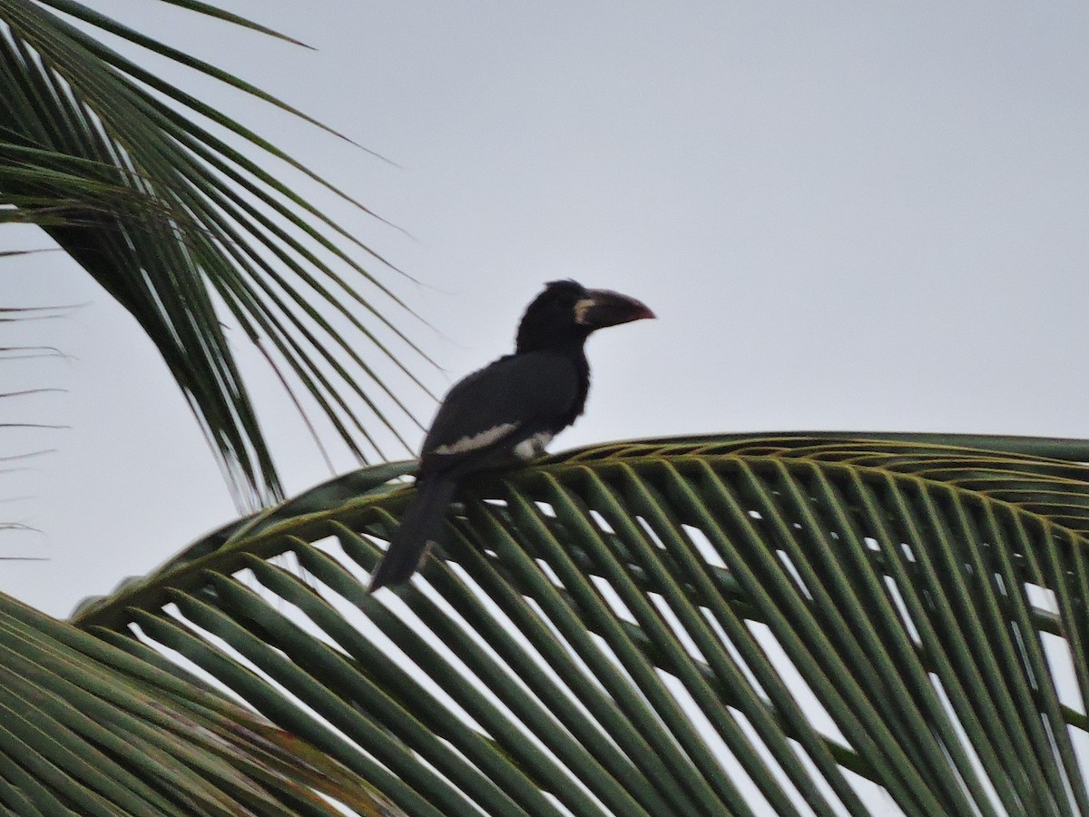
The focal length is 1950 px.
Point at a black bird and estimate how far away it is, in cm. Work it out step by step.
Position in the image: (506, 409)
Endpoints: (369, 588), (604, 290)
Size in pixels = sqrt((604 - 369)^2 + (588 - 290)^2) = 380 px
Real size: about 39.0 cm
Distance from the camera = focal length * real size / size in pixels = 1950 * 39.0 / 380 = 200.1 cm
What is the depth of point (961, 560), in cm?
140.2
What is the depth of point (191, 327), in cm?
168.1
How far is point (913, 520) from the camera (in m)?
1.407
